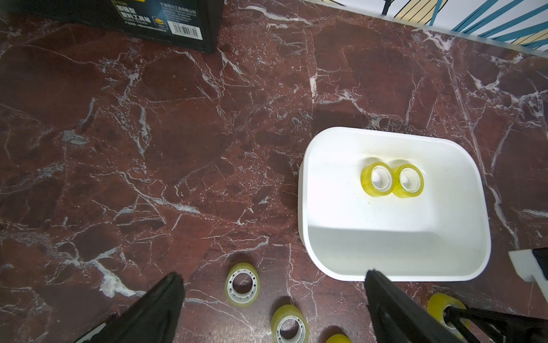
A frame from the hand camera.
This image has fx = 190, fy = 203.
(1) distance from fingertips to the yellow roll seen at column 408, row 175, in cm? Roughly is fine. Digits only.
Solution: 29
(2) if the hand moves 3.8 centimetres straight ahead, does it still fall short of the tape roll seen at column 240, row 300
Solution: yes
(3) In the wrist cam, what up/down offset separates the end effector's pointing axis from the tape roll seen at column 240, row 300, in cm? Roughly is fine. Digits only. Use signs: + is up.
Solution: -15
(4) How far do the fingertips need to slide left or right to match up with the tape roll seen at column 240, row 300, in cm? Roughly is fine. Digits only. Use signs: + is right.
Solution: -4
